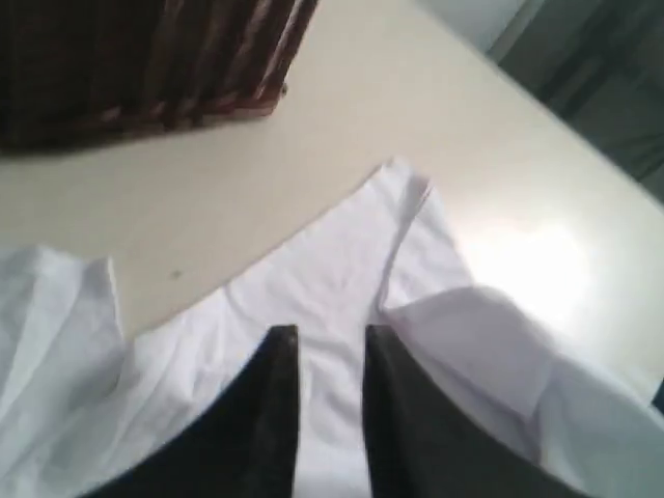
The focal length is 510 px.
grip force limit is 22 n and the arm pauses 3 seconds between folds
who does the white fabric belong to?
can't tell who owns it just from the photo.
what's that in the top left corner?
a dark reddish-brown ridged object
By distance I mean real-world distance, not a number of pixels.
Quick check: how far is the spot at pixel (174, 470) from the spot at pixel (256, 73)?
18 inches
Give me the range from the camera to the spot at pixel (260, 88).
Its depth is about 20 inches.
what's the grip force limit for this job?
the grip force limit is 22 n.
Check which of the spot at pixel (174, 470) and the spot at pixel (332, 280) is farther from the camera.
The spot at pixel (332, 280) is more distant.
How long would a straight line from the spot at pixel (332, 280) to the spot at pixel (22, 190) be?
About 9 inches.
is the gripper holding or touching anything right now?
the two dark fingers are over some white cloth, but it's not clear whether they're actually touching or gripping it.
